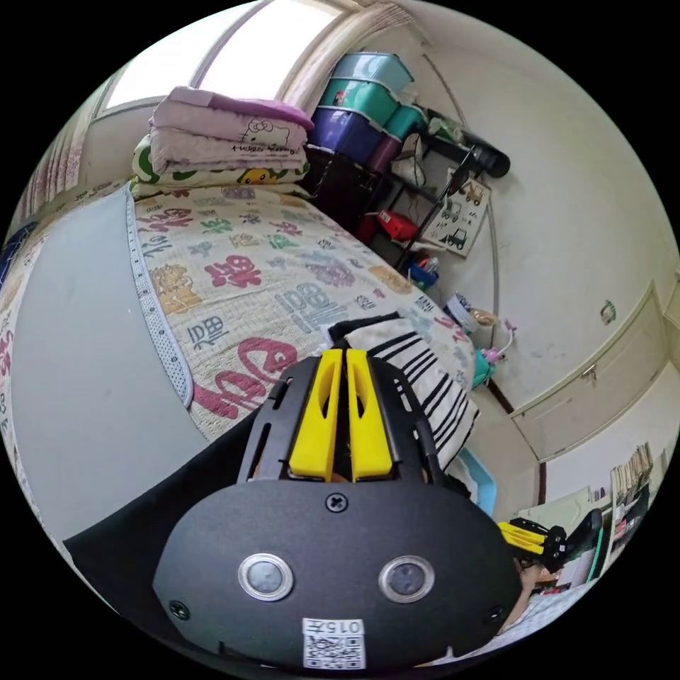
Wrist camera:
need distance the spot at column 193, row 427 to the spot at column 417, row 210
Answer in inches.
approximately 83.3 in
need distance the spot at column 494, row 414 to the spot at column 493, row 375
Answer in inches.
approximately 15.6 in
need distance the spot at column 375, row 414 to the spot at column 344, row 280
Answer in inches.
approximately 23.5 in
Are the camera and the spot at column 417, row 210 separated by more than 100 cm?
yes
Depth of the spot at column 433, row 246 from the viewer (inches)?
approximately 55.9 in
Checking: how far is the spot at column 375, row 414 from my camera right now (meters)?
approximately 0.080 m
